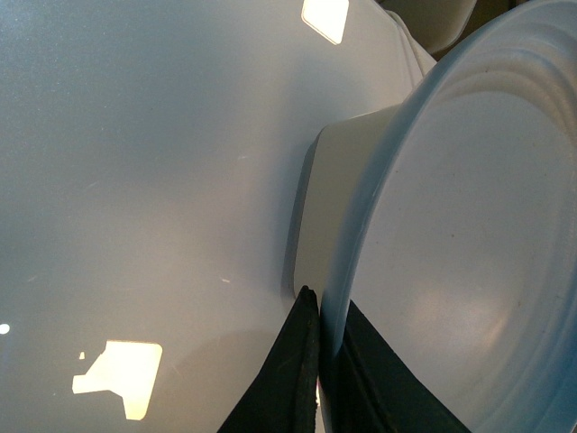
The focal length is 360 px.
- depth to the spot at [438, 216]: 132 millimetres
- depth reading for the spot at [443, 263]: 139 millimetres
- distance the spot at [124, 75] to the spot at [279, 174]: 196 millimetres
- distance camera to the spot at [139, 306]: 343 millimetres
- distance from camera to the spot at [124, 75]: 339 millimetres
- d(the spot at [278, 216], the spot at [438, 216]): 314 millimetres
